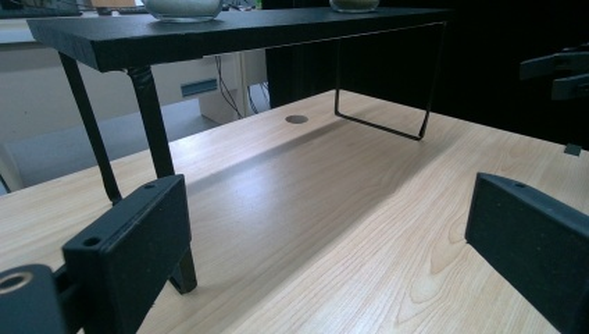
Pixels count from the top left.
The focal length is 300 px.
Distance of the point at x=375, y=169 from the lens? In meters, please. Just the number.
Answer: 0.581
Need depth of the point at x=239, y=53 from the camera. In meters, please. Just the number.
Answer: 2.001
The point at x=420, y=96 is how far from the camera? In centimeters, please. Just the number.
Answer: 118.6
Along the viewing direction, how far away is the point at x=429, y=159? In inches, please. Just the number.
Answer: 24.1
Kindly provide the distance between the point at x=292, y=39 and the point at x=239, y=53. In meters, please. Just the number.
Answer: 1.885
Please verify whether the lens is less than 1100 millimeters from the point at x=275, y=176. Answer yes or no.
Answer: Yes
